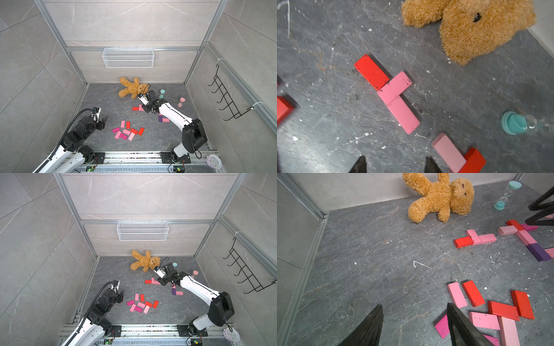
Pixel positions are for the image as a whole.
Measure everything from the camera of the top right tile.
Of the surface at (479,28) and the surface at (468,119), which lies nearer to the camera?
I'd say the surface at (479,28).
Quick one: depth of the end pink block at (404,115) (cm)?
The end pink block at (404,115) sits about 22.4 centimetres away.
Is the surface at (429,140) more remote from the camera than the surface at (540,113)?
no
